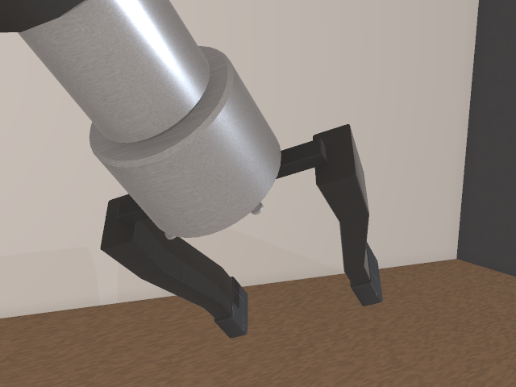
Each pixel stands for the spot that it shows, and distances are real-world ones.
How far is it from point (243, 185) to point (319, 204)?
4.073m

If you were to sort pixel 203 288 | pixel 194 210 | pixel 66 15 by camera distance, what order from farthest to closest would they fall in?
pixel 203 288 > pixel 194 210 > pixel 66 15

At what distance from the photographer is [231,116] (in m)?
0.241

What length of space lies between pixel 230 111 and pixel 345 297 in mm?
3839

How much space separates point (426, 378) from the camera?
2.950m

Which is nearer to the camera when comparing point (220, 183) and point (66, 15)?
point (66, 15)

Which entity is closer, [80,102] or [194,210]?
[80,102]

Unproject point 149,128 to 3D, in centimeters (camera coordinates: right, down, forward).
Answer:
(-3.4, -2.0, 23.3)

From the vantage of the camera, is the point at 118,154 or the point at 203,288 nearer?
the point at 118,154

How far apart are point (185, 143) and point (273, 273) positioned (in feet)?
13.151

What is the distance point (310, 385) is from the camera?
2.833 m

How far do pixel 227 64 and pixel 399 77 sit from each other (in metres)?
4.366

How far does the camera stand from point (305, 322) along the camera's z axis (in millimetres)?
3555

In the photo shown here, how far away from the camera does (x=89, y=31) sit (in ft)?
0.676

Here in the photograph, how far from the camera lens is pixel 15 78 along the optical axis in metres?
3.302

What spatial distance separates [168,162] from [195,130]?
0.044 feet

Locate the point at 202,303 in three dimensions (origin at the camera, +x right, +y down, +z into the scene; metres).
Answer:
(-0.024, 0.048, 0.326)

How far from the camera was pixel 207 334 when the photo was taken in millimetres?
3343

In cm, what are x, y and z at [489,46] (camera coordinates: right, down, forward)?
(144.8, -91.9, 467.3)

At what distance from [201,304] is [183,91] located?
12.4cm

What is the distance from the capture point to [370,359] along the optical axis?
3.120 meters

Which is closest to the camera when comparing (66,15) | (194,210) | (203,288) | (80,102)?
(66,15)

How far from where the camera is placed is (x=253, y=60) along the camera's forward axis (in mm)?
3928
